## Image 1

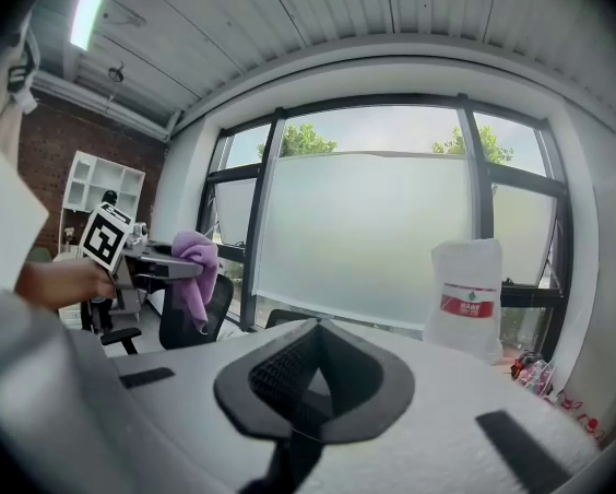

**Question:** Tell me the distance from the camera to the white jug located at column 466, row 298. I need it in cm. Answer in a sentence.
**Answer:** The white jug located at column 466, row 298 appears at a camera distance of 40.1 centimetres.

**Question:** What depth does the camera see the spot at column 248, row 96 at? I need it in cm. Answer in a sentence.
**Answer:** From where the picture was taken, the spot at column 248, row 96 is about 124.6 centimetres away.

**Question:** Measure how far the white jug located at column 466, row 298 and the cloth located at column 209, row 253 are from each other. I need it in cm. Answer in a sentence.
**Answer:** A straight line from the white jug located at column 466, row 298 to the cloth located at column 209, row 253 would be 72.1 centimetres long.

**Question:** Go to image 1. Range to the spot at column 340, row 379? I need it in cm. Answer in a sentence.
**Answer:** The camera sees the spot at column 340, row 379 at a depth of 8.4 centimetres.

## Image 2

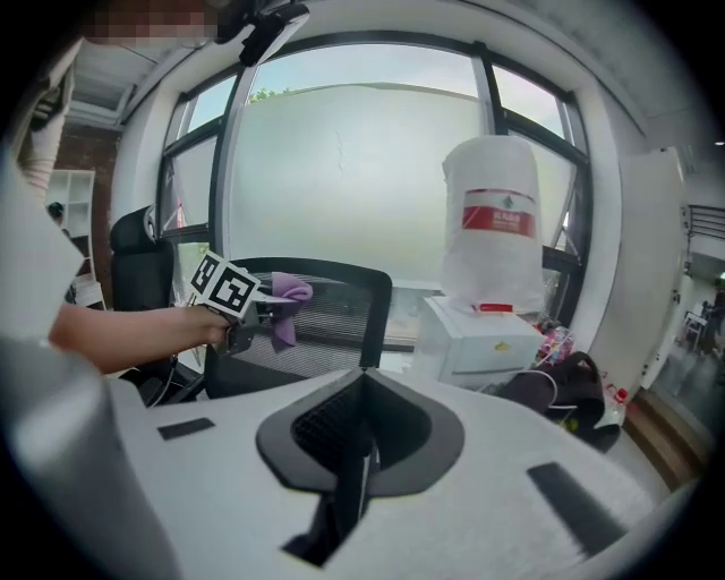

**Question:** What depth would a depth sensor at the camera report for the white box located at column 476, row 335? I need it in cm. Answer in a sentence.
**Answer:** From the lens, the white box located at column 476, row 335 is about 34.8 centimetres away.

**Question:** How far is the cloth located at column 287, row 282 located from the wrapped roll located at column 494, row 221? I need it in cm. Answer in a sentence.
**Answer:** The estimated distance from the wrapped roll located at column 494, row 221 to the cloth located at column 287, row 282 is 49.1 centimetres.

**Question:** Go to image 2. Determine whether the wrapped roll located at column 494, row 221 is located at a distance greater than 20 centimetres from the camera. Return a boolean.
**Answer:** True

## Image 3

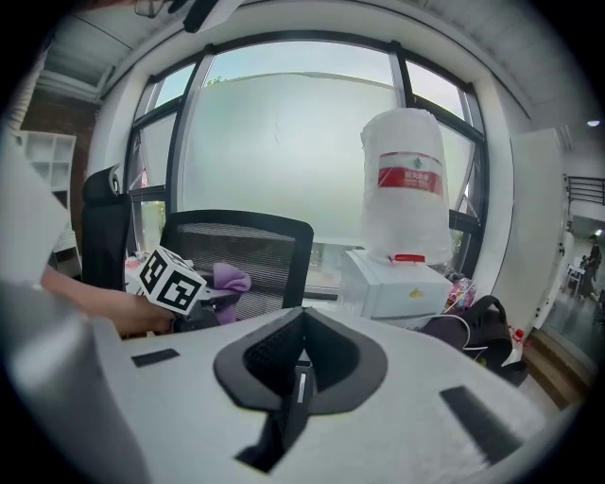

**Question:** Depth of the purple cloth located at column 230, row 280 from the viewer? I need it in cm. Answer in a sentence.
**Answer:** Seen from the camera, the purple cloth located at column 230, row 280 lies at a depth of 28.9 centimetres.

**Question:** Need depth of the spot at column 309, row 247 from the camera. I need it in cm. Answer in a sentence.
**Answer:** In camera coordinates, the spot at column 309, row 247 has a depth of 30.9 centimetres.

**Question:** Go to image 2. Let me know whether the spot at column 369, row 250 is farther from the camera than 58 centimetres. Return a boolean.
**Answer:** True

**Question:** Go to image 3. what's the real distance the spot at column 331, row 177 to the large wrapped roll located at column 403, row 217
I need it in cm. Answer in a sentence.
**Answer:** The distance of the spot at column 331, row 177 from the large wrapped roll located at column 403, row 217 is about 62.8 centimetres.

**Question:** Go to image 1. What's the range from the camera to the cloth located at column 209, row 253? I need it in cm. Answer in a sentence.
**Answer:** The image puts the cloth located at column 209, row 253 at a depth of 24.7 centimetres.

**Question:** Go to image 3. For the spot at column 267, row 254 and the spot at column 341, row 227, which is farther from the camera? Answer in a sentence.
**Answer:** Comparing how far the spot at column 267, row 254 and the spot at column 341, row 227 are from the camera, the farther is the spot at column 341, row 227.

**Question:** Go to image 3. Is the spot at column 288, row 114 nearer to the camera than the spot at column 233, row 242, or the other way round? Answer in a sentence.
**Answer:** Of the spot at column 233, row 242 and the spot at column 288, row 114, the camera is closer to the spot at column 233, row 242.

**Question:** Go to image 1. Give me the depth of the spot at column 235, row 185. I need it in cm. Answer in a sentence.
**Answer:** Relative to the camera, the spot at column 235, row 185 sits at a depth of 170.6 centimetres.

